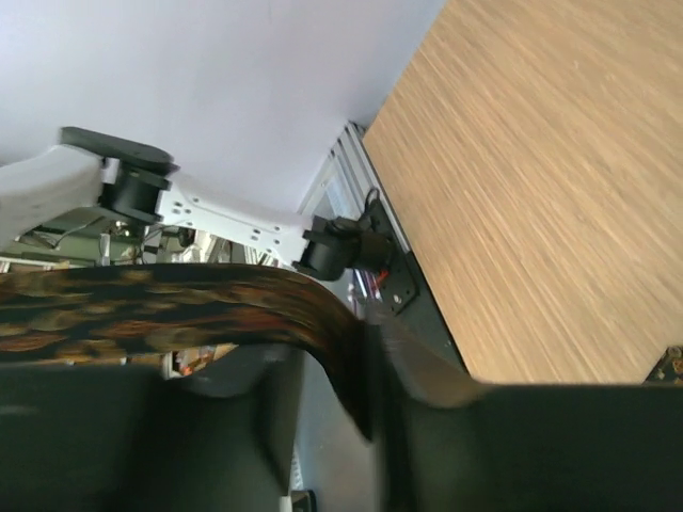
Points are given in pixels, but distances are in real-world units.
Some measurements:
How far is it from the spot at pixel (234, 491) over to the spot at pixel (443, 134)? 581 mm.
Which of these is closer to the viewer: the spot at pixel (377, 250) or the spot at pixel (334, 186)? The spot at pixel (377, 250).
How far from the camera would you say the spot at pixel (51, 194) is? 416 mm.
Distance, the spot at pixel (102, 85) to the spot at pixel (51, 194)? 343 mm.
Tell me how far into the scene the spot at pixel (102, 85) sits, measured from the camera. 667 mm.
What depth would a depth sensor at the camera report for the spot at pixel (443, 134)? 584 mm.
